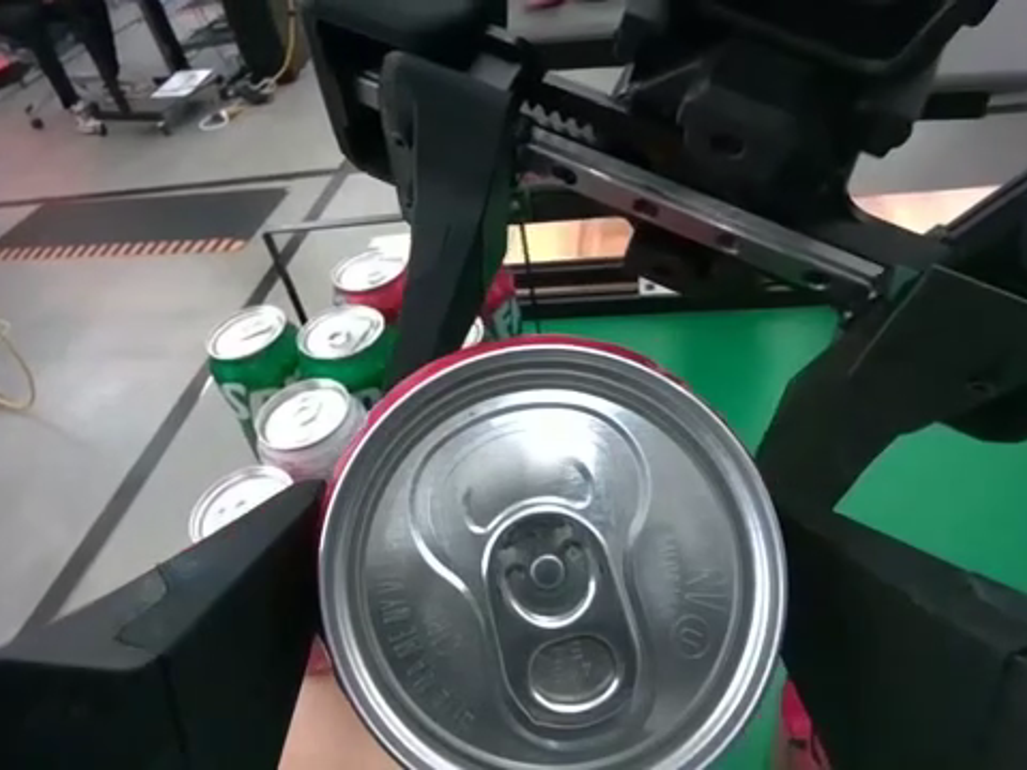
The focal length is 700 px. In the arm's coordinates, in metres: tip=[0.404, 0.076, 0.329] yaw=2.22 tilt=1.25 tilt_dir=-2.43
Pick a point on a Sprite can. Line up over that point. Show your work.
Sprite can: at (345, 334)
Going straight down, the gripper lands at: (540, 511)
Offset right in the picture ~ -0.121 m
Offset up in the picture ~ 0.285 m
Picture right, in the arm's axes = (cos(yaw), sin(yaw)) = (cos(2.22), sin(2.22)) = (-0.605, 0.797)
Picture up, in the arm's axes = (-sin(yaw), cos(yaw)) = (-0.797, -0.605)
Move = offset right * picture right + offset up * picture up = -0.121 * (-0.605, 0.797) + 0.285 * (-0.797, -0.605) = (-0.154, -0.269) m
Goal = tip + move = (0.404, 0.076) + (-0.154, -0.269) = (0.250, -0.193) m
Distance to move = sqrt((-0.154)**2 + (-0.269)**2) = 0.310 m
Lined up to begin with (within 0.02 m)? 0.310 >= 0.02, so no
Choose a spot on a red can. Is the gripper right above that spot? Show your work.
Red can: at (369, 274)
Going straight down, the gripper lands at: (540, 511)
Offset right in the picture ~ -0.114 m
Offset up in the picture ~ 0.353 m
Picture right, in the arm's axes = (cos(yaw), sin(yaw)) = (cos(2.22), sin(2.22)) = (-0.605, 0.797)
Picture up, in the arm's axes = (-sin(yaw), cos(yaw)) = (-0.797, -0.605)
Move = offset right * picture right + offset up * picture up = -0.114 * (-0.605, 0.797) + 0.353 * (-0.797, -0.605) = (-0.212, -0.304) m
Goal = tip + move = (0.404, 0.076) + (-0.212, -0.304) = (0.192, -0.228) m
Distance to move = sqrt((-0.212)**2 + (-0.304)**2) = 0.371 m
Lined up (within 0.02 m)? 0.371 >= 0.02, so no
